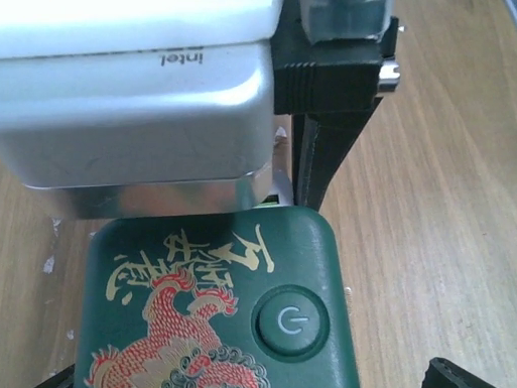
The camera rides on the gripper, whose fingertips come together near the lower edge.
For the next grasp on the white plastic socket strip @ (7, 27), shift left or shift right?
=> left
